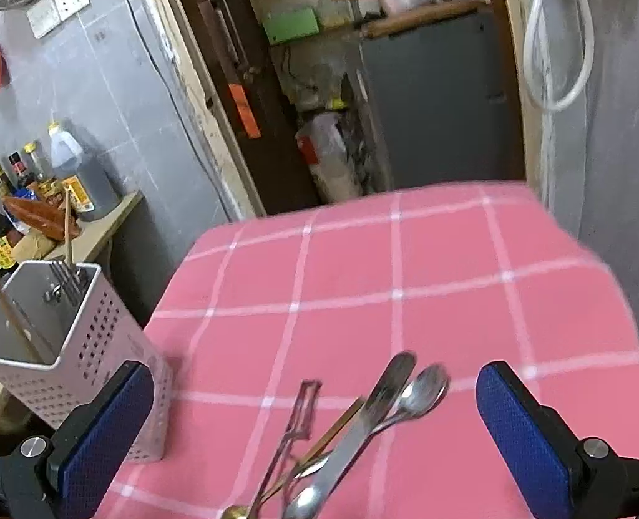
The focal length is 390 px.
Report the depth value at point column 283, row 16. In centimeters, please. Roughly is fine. 155
